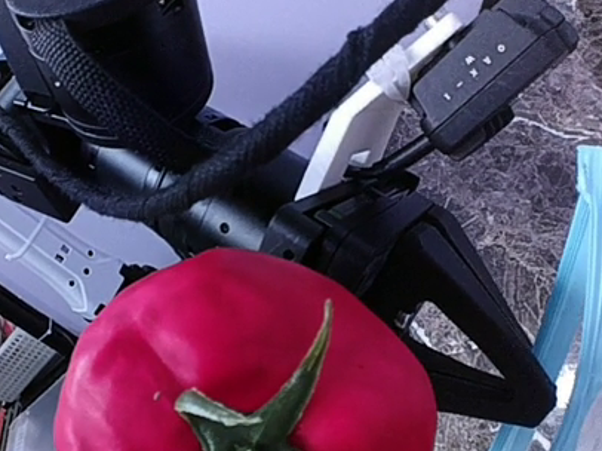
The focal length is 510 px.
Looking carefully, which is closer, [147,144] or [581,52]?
[147,144]

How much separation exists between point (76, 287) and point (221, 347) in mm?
420

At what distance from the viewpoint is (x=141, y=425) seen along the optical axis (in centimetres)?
7.3

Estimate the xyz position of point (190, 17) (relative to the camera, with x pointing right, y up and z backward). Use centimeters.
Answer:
(-3.2, 6.4, -14.4)

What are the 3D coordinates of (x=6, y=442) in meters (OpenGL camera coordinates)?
(-0.530, -0.398, -0.758)

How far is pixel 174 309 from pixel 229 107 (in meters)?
0.589

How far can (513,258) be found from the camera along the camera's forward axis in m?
0.390

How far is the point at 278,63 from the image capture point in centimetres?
63.1

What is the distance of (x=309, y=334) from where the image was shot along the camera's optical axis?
8.6 centimetres

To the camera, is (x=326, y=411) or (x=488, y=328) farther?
(x=488, y=328)

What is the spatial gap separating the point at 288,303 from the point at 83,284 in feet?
1.368

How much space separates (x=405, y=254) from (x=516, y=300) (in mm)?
262

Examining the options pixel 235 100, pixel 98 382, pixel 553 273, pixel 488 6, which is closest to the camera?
pixel 98 382

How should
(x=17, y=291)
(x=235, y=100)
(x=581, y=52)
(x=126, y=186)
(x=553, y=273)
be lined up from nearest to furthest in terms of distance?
(x=126, y=186) < (x=553, y=273) < (x=581, y=52) < (x=235, y=100) < (x=17, y=291)

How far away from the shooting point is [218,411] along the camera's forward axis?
0.247 ft

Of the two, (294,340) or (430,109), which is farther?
(430,109)

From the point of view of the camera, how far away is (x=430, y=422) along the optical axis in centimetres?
8.8

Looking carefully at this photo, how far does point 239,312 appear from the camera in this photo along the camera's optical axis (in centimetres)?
8.4

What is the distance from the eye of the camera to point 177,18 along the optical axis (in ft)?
0.452

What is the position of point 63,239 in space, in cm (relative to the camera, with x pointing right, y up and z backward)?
(-22.1, -1.2, -43.6)

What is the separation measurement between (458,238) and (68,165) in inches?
6.23

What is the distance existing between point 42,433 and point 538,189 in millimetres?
769

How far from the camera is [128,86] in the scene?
0.468 feet
